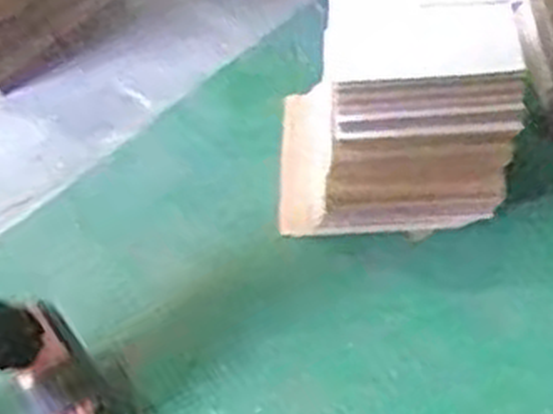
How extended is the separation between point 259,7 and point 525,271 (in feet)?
3.054

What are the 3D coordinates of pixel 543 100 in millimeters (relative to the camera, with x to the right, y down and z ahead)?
(461, -186, 1795)

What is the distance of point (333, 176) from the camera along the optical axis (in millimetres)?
1659

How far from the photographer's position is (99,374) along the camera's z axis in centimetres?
161.3

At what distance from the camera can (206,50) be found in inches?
92.54

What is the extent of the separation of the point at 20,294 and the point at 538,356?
916 mm

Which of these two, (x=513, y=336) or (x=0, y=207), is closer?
(x=513, y=336)

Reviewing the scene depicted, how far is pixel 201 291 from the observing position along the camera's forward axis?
1.883m

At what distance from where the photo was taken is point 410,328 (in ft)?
5.687

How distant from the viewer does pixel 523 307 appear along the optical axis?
167.9 centimetres

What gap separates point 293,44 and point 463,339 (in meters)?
0.686

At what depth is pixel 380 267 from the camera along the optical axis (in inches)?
69.83

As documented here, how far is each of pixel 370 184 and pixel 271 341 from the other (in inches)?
12.19

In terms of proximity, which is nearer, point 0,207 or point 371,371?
point 371,371

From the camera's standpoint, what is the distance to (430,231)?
175.5 centimetres

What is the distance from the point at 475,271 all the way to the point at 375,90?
38.0 cm

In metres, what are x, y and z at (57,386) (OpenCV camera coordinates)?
(-0.307, 0.258, 1.583)

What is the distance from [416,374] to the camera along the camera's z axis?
1.684 m

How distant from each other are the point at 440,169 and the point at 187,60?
0.880 m

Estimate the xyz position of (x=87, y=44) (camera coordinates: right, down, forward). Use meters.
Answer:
(-0.352, -0.309, 2.122)
